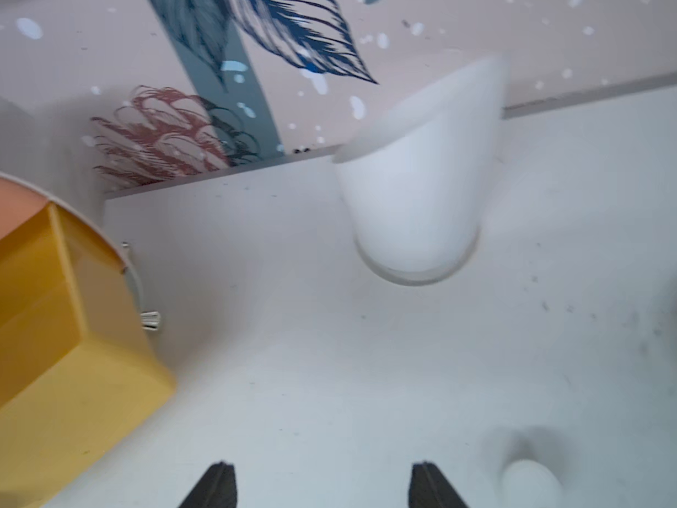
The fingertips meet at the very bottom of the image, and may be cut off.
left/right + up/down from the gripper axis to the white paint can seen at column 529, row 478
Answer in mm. Shift 126mm to the right and 117mm down.
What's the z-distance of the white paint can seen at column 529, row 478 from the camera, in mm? I'd say 223mm.
